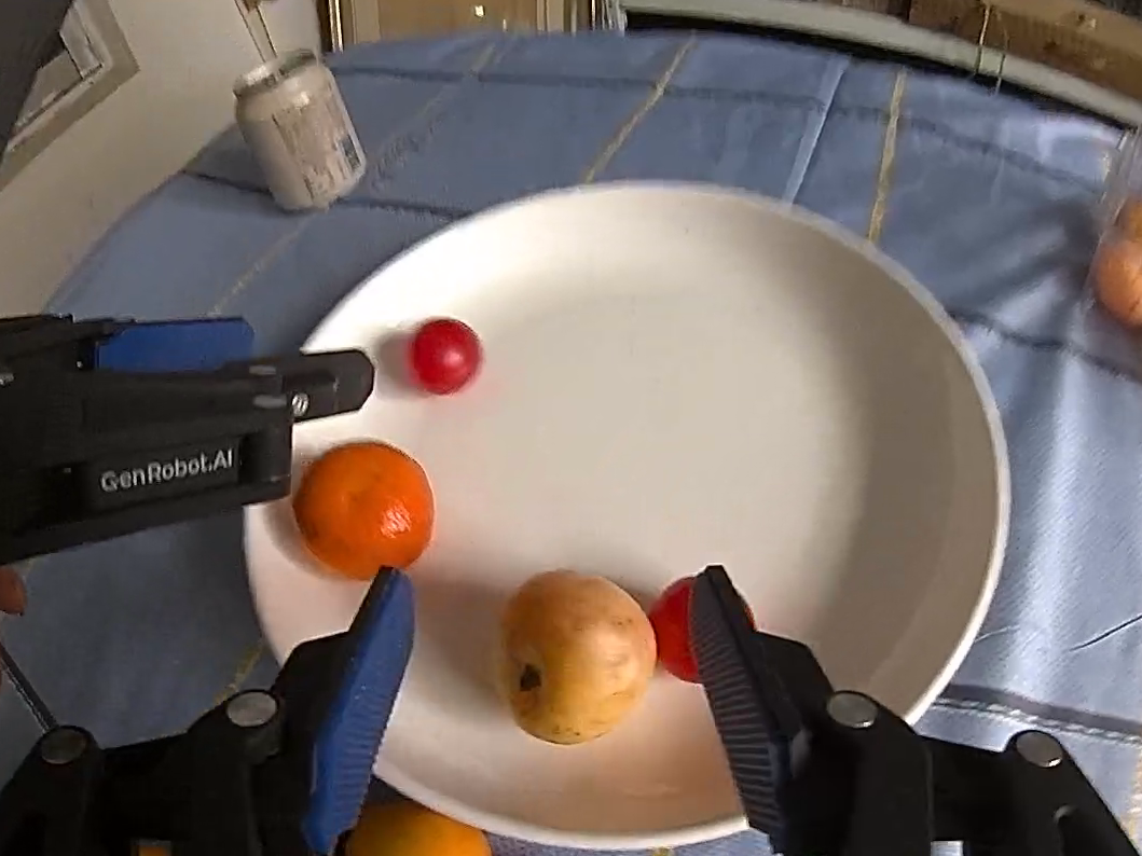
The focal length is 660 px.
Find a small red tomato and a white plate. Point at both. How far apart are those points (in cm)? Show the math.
Small red tomato: pixel (442, 348), depth ~ 24.3 cm
White plate: pixel (712, 377), depth ~ 24.7 cm
Offset in the image plane ~ 10.2 cm
Depth offset = 24.7 - 24.3 = 0.4 cm
Straight-line distance = sqrt(offset in the image plane**2 + depth offset**2) = sqrt(10.2**2 + 0.4**2) = 10.2 cm
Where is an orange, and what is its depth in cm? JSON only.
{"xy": [365, 499], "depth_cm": 19.2}
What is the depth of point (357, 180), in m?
0.386
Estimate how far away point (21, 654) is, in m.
0.226
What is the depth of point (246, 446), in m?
0.113
